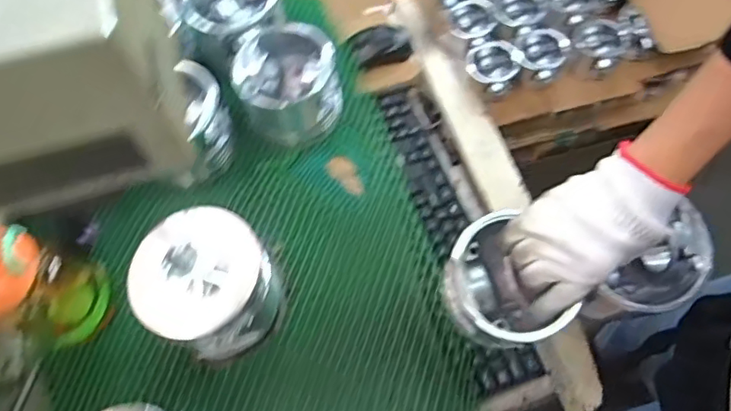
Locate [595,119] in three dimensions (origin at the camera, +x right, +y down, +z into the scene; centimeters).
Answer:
(57.6, -21.5, 142.5)

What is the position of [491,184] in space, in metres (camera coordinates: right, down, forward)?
(0.167, -0.028, 0.755)

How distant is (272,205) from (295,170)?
0.052m

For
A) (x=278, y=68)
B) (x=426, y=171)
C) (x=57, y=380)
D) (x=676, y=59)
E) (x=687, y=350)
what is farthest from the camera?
(x=676, y=59)

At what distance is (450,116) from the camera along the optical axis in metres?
0.786

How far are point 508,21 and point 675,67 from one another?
1.338 ft

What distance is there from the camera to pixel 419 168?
77.0 centimetres

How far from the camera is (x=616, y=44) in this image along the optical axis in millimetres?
1300

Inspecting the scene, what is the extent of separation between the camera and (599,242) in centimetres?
44.3

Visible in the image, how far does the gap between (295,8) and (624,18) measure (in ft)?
2.973

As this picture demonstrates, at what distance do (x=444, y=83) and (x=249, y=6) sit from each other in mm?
283

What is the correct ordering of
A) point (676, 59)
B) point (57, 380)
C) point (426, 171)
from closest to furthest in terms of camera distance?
point (57, 380) < point (426, 171) < point (676, 59)

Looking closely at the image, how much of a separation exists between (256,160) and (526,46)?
0.873 m

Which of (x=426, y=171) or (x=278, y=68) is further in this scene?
(x=426, y=171)

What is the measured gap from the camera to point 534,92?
133.3cm

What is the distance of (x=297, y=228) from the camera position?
64.1 centimetres

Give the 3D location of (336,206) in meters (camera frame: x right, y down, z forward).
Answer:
(-0.034, 0.001, 0.658)

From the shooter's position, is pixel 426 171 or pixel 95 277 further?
pixel 426 171

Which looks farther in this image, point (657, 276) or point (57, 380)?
point (57, 380)

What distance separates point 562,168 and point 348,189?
1.018 metres

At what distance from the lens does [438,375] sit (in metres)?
0.608

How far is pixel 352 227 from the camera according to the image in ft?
2.141

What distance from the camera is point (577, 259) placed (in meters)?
0.450
